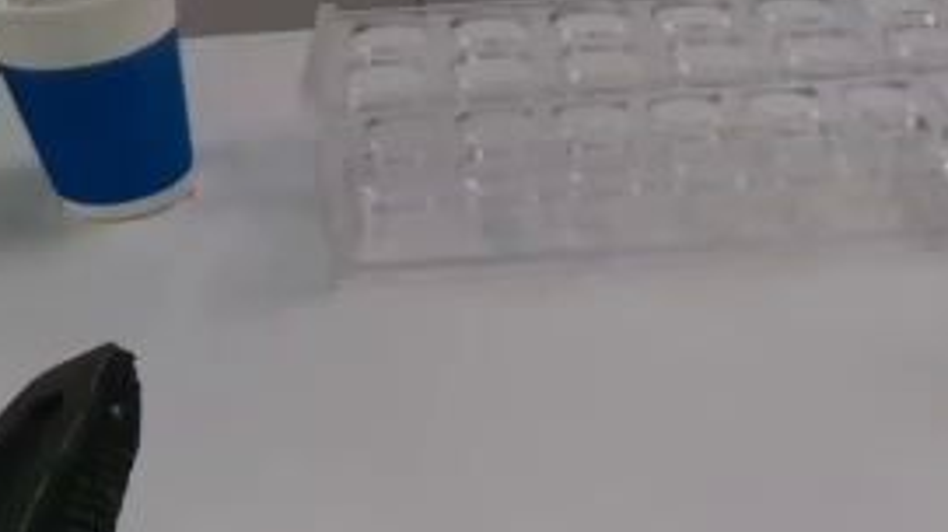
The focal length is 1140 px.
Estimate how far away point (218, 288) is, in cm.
41.8
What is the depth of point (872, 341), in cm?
36.6
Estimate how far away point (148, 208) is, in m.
0.46
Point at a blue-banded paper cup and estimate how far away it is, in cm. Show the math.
Location: (82, 50)
Opposite edges: (76, 2), (137, 213)
Size in the image = sqrt((137 - 76)^2 + (213 - 2)^2) = 220 px
Physical size: about 8.6 cm
Distance = focal length * physical size / size in the image = 1140 * 8.6 / 220 = 44.6 cm
